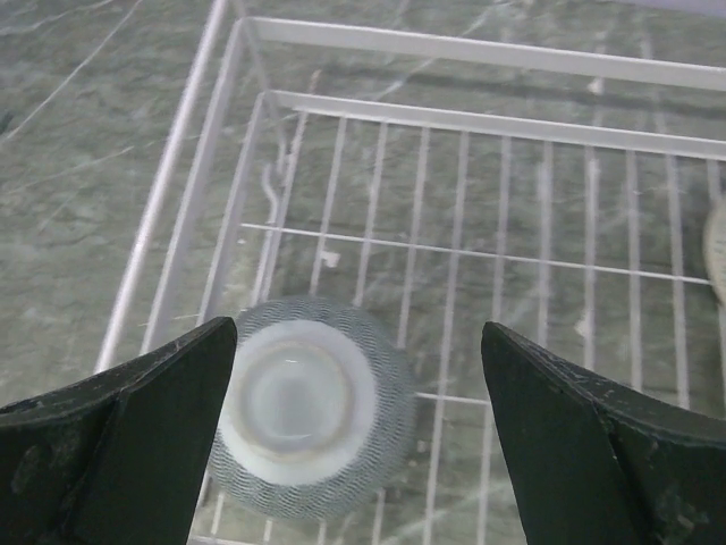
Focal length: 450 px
hand lateral shift for the dotted grey bowl near (319, 417): 2 cm to the left
the dotted grey bowl near (319, 417) depth (from camera): 18 cm
